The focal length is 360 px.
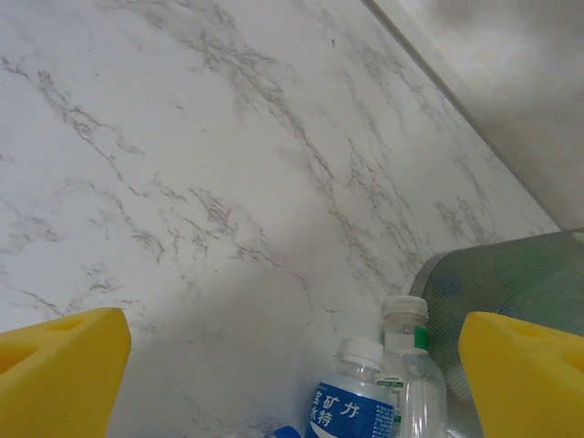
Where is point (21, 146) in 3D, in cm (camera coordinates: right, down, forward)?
(-16.7, -4.4, 21.9)

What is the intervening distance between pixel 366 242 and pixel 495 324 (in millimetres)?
290

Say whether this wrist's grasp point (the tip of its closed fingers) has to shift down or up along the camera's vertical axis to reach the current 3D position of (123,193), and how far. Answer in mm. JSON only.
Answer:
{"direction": "up", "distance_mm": 46}

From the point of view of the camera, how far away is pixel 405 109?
1.470 ft

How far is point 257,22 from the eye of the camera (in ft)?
1.118

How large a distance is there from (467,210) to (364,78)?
231 mm

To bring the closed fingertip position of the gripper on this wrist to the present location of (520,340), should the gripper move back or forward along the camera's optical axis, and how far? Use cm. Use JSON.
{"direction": "back", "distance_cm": 2.1}

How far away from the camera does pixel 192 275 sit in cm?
26.5

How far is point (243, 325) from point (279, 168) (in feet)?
0.458

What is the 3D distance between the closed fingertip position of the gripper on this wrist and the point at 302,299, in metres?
0.224

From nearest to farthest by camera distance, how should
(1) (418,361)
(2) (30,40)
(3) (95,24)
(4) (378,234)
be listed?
(2) (30,40), (3) (95,24), (1) (418,361), (4) (378,234)

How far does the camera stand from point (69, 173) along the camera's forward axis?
23.1 cm

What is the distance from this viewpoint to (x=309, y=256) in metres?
0.327

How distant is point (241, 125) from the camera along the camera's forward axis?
311 mm

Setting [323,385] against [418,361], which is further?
[418,361]

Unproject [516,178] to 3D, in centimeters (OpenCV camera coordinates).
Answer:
(37.7, -6.5, 59.0)

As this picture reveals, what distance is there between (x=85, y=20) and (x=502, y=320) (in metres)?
0.308

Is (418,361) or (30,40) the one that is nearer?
(30,40)

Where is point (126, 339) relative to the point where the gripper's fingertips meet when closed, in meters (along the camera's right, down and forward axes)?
(-0.045, 0.003, 0.000)

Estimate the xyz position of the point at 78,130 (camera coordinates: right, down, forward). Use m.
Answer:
(-0.143, -0.058, 0.238)

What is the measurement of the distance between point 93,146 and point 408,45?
16.82 inches

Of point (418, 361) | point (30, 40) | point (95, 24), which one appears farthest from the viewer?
point (418, 361)

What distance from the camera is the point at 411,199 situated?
0.424 metres

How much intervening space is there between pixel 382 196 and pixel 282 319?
0.595ft

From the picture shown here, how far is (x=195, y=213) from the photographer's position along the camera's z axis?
0.901ft

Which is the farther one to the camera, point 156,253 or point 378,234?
point 378,234

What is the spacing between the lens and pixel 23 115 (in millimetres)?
223
